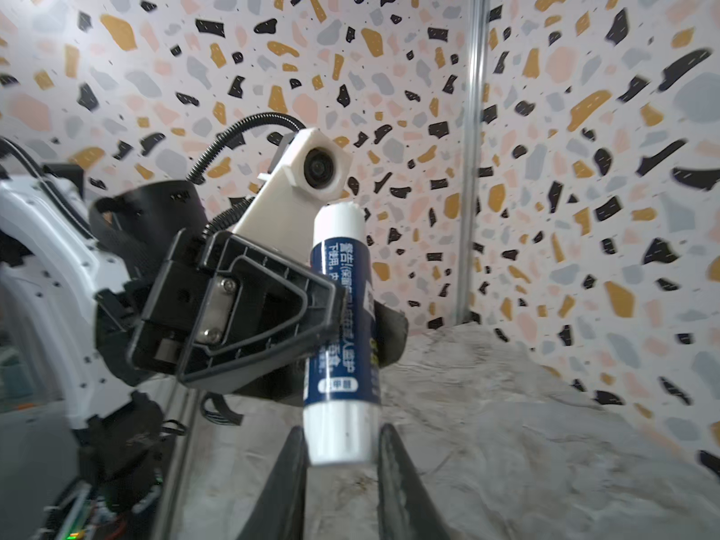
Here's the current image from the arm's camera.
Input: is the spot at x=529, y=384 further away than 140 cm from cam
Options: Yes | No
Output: No
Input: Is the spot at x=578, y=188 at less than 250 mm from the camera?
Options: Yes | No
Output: No
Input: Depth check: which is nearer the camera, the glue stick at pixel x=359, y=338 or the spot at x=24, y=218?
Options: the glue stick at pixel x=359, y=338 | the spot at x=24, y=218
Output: the glue stick at pixel x=359, y=338
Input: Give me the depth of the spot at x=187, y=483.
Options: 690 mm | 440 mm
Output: 440 mm
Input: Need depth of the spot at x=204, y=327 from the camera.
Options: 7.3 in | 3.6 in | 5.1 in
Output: 5.1 in
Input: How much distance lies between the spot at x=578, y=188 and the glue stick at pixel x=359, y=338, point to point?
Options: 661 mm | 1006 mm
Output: 661 mm
